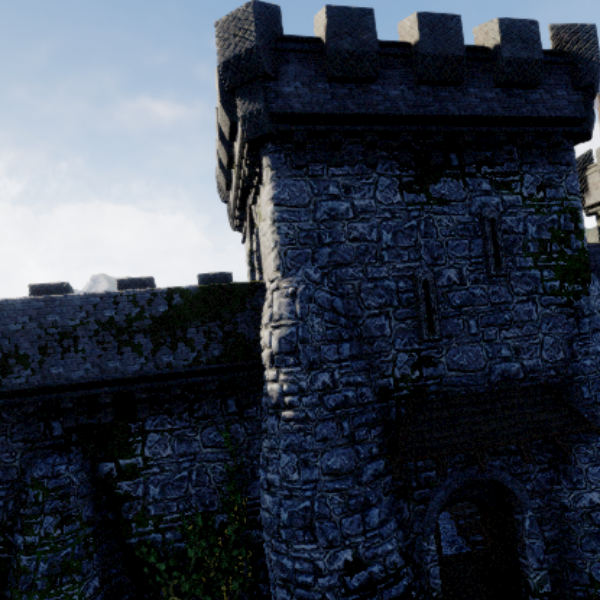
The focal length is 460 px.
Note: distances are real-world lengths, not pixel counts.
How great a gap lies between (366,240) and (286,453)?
19.7ft

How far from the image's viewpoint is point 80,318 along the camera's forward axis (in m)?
13.7

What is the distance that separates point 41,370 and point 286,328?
7.29m

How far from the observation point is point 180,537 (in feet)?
46.2

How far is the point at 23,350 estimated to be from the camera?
44.0 feet

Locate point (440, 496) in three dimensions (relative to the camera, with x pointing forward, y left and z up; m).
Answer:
(12.29, -3.85, -5.36)

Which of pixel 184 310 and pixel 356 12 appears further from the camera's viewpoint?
pixel 184 310

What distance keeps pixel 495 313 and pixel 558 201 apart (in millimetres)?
4188

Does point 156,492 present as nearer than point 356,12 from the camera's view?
No

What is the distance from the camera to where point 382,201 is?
12.9m

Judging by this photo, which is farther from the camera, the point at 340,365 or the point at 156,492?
the point at 156,492

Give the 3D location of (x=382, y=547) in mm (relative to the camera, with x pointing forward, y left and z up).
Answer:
(11050, -2035, -6034)

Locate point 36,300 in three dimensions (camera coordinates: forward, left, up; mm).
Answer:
(13601, 7429, -11)

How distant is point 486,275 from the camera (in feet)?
43.5

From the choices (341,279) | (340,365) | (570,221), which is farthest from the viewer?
(570,221)

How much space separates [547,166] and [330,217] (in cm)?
720

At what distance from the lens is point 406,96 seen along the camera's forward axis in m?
12.8

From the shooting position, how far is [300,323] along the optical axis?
1162 centimetres

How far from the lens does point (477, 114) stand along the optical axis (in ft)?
43.0

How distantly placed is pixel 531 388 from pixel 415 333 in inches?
150

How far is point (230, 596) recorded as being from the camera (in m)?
14.1

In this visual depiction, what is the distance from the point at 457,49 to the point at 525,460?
36.8 feet

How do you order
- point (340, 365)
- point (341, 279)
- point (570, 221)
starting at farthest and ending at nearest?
point (570, 221) > point (341, 279) > point (340, 365)
